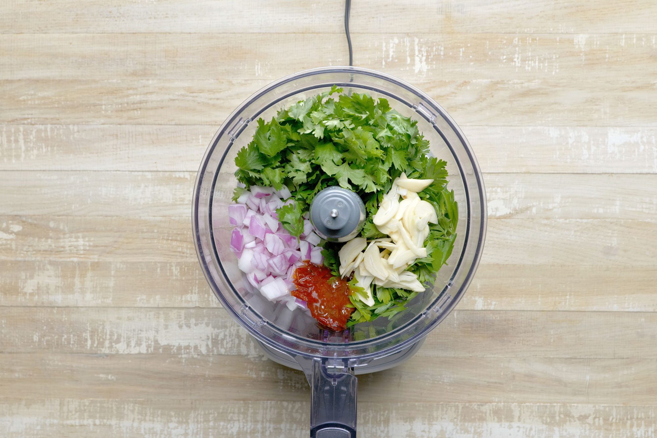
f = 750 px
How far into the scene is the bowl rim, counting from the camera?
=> Roughly 531 mm from the viewpoint.
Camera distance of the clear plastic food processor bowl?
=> Close to 535 mm.
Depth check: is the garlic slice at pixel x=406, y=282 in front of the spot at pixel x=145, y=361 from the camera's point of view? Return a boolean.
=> True
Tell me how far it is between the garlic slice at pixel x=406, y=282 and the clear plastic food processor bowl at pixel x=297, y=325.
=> approx 90 mm
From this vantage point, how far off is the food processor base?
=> I'd say 560 mm.
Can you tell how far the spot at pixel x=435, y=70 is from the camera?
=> It's 597 mm away.
